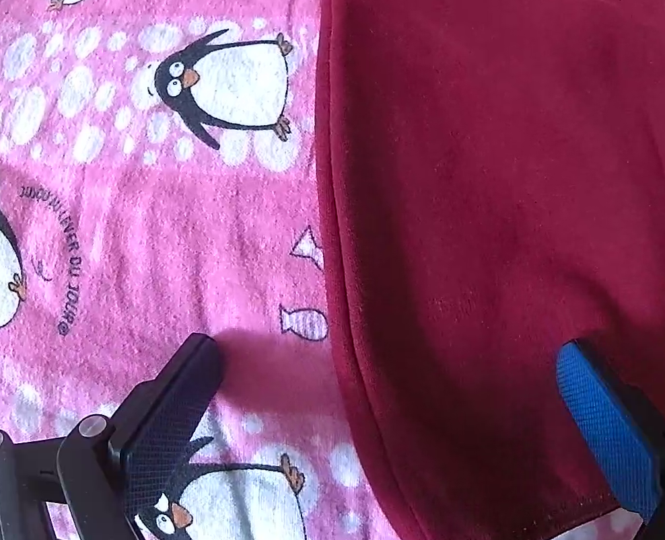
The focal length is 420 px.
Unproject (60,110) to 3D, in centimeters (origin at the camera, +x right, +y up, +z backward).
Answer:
(-10.8, 5.7, -12.7)

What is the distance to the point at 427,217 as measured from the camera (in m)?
0.119

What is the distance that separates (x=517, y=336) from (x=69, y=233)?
0.483 feet

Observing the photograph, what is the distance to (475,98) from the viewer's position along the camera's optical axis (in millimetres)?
127

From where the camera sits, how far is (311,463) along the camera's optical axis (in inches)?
4.29

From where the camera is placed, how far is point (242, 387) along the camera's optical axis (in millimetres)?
113

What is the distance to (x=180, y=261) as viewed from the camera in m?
0.121

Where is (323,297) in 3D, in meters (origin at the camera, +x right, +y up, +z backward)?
(-0.003, -0.008, -0.120)

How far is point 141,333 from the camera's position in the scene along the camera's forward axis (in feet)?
0.379

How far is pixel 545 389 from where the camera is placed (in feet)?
0.360

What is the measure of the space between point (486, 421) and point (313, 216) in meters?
0.080

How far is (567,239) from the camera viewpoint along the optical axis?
4.70 inches

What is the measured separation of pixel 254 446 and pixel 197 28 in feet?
0.494

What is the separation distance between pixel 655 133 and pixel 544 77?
56 mm

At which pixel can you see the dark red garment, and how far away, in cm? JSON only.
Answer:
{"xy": [563, 140], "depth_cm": 12.4}
